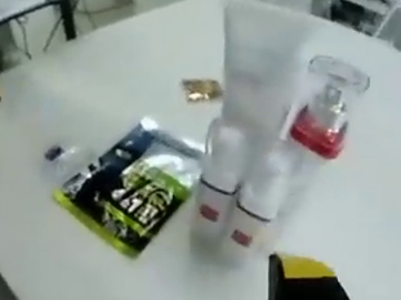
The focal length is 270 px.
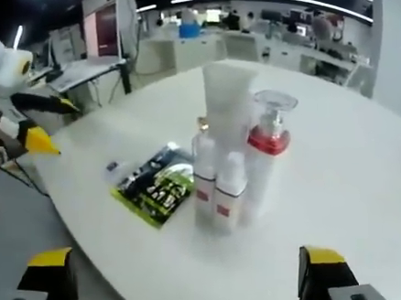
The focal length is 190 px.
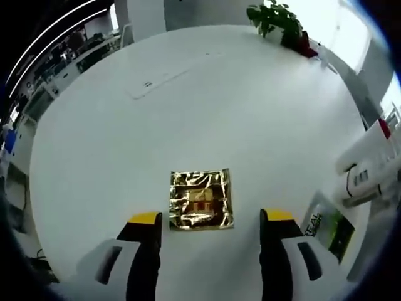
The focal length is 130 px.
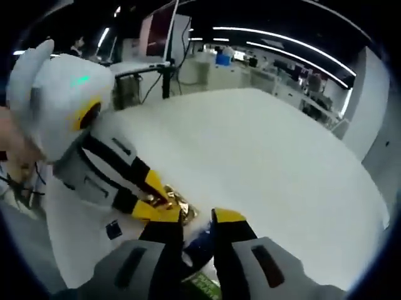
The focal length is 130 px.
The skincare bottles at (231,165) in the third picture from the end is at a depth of 17.7 cm.
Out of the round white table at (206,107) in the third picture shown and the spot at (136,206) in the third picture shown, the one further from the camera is the round white table at (206,107) in the third picture shown.
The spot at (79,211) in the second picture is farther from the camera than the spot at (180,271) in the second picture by 6.9 cm.
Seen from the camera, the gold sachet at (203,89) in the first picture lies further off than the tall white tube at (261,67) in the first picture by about 26.9 cm.
